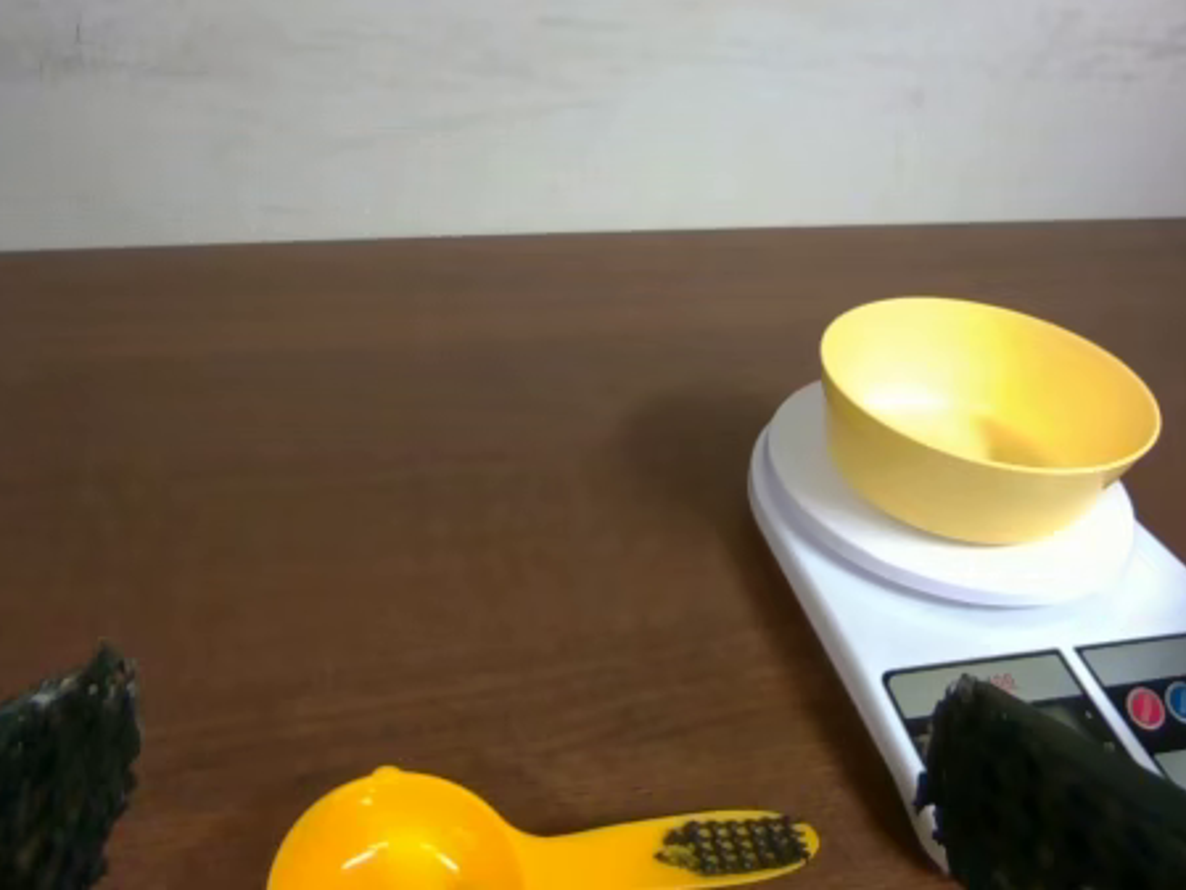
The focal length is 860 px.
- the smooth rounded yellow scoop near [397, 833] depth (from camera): 9.1 in
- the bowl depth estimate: 14.5 in
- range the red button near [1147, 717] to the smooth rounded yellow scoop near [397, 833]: 9.4 in
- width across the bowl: 4.5 in
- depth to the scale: 11.9 in
